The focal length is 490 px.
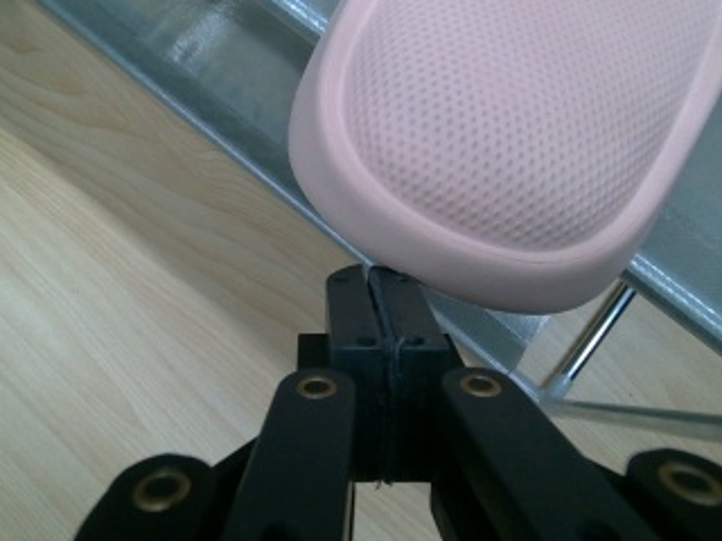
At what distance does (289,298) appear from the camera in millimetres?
311

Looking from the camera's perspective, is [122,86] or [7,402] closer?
[7,402]

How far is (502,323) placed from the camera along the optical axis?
1.038 ft

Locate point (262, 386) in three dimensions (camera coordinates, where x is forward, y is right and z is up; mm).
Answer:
(299, -61, -72)

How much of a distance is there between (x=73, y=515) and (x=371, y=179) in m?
0.293

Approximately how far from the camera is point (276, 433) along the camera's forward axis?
61mm

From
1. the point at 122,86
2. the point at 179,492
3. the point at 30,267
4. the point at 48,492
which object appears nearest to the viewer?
the point at 179,492

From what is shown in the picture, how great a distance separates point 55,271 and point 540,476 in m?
0.331

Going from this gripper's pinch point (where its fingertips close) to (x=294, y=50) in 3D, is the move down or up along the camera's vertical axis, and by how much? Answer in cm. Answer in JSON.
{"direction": "up", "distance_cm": 16.5}

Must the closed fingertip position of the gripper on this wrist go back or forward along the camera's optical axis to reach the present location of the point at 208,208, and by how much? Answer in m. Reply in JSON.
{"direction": "forward", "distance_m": 0.206}

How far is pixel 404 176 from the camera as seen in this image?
103 mm

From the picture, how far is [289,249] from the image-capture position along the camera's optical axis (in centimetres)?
31.7

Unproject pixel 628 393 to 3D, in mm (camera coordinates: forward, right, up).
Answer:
(314, 165, -76)

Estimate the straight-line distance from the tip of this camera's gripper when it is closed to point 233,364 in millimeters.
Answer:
210

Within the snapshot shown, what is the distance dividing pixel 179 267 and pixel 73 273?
0.227ft

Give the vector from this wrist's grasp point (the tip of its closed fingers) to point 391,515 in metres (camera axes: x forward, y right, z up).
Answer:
(0.177, 0.017, -0.136)

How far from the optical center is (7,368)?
0.289 metres

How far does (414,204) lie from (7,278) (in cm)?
31.1

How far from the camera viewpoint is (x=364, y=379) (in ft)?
0.264

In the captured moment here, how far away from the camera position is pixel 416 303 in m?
0.094

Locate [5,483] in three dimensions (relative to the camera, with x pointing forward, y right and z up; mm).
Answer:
(275, -213, -128)

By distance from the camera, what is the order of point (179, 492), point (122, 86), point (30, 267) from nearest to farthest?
point (179, 492)
point (30, 267)
point (122, 86)

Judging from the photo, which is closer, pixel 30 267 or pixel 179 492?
pixel 179 492

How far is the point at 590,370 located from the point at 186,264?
264 mm

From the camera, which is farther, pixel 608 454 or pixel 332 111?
pixel 608 454

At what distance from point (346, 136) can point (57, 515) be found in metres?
0.299

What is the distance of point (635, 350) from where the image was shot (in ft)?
1.047
